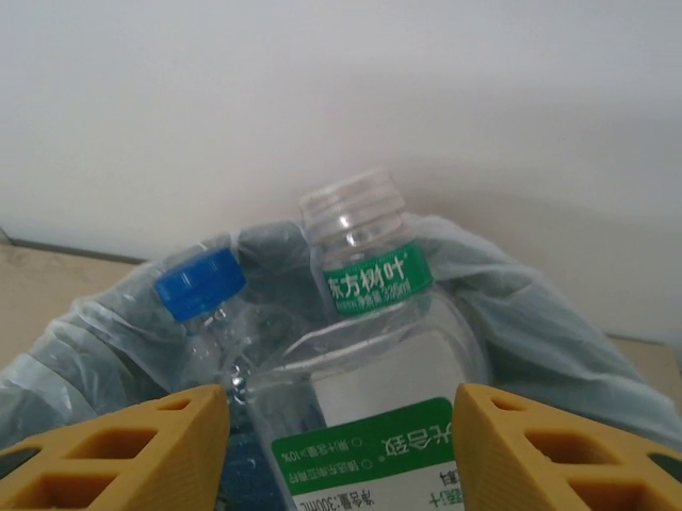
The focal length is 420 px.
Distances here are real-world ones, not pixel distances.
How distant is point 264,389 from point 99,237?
518 mm

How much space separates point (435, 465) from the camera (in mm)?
110

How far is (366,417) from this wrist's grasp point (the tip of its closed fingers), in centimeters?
2.1

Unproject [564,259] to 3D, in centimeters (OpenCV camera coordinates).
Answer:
(21.2, 0.6, 39.1)

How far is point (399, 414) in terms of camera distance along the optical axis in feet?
0.36

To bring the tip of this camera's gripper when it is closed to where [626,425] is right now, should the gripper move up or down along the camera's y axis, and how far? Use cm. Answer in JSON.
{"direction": "down", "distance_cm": 2.2}

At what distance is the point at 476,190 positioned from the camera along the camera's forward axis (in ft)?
1.17

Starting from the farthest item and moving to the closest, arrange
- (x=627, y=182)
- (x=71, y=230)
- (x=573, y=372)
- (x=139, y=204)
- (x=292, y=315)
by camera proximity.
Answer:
1. (x=71, y=230)
2. (x=139, y=204)
3. (x=627, y=182)
4. (x=292, y=315)
5. (x=573, y=372)

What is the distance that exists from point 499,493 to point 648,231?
0.37 metres

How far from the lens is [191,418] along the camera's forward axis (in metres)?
0.07

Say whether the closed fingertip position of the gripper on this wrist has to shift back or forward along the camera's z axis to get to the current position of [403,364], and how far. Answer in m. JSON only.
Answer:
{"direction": "forward", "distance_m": 0.018}

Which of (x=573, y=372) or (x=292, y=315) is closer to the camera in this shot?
(x=573, y=372)

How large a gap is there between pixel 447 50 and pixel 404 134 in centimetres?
7.1

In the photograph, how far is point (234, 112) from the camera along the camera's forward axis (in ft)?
1.16

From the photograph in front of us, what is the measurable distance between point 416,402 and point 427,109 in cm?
25.3

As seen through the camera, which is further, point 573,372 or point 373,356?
point 573,372

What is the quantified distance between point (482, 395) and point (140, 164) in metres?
0.43

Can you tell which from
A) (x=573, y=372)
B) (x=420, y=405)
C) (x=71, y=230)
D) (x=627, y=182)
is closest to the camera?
(x=420, y=405)

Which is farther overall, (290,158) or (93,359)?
(290,158)

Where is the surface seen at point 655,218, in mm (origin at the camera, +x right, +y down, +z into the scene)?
(257, -28, 336)

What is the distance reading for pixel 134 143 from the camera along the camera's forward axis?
0.41 m

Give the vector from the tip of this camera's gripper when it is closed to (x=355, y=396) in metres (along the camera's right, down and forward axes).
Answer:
(0.004, 0.005, 0.019)

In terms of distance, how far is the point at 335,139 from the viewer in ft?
1.15

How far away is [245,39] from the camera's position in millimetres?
302

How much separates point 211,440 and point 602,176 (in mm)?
342

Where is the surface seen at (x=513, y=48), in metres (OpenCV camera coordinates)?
(0.112, -0.131, 0.267)

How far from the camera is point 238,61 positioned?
31.6cm
